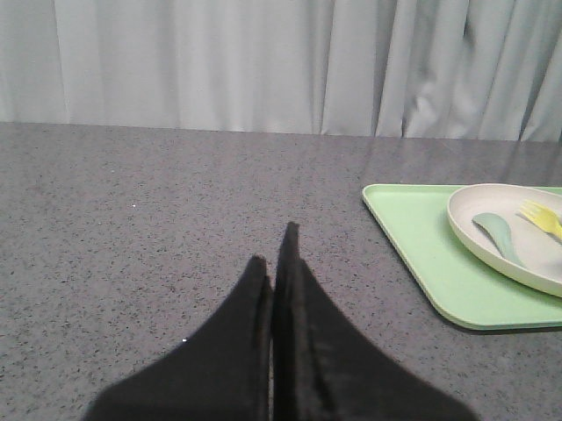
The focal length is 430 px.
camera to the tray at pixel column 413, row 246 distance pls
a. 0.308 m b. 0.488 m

b

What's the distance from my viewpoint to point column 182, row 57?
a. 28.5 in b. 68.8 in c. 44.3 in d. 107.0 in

a

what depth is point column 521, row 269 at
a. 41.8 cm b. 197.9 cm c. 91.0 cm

a

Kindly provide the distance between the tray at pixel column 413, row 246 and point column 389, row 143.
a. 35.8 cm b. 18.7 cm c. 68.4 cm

a

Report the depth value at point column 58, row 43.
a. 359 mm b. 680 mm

b

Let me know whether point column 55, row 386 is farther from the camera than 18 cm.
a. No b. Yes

b

